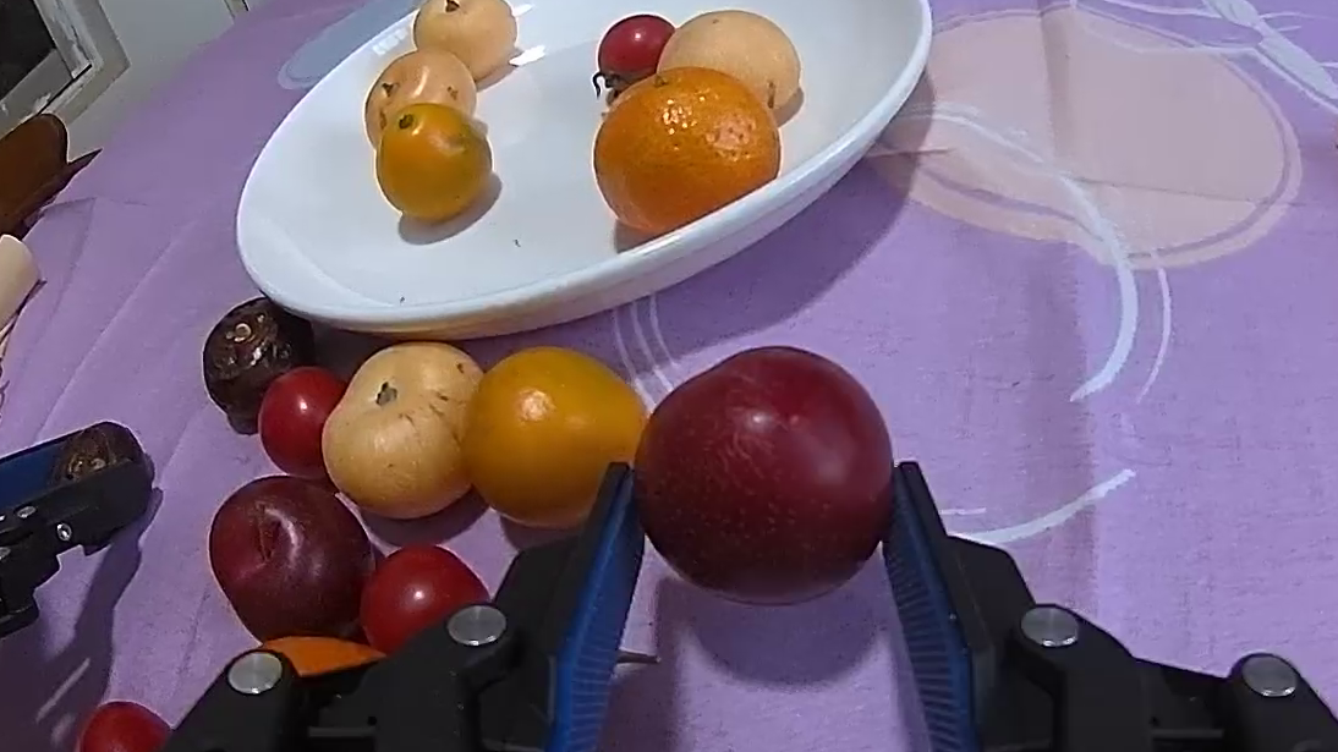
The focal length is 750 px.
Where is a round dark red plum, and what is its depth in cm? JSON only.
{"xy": [766, 472], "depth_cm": 10.3}
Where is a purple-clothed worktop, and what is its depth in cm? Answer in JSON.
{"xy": [1199, 278], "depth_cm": 17.9}
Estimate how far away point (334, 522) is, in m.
0.137
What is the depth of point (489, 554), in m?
0.156
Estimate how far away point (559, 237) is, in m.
0.217
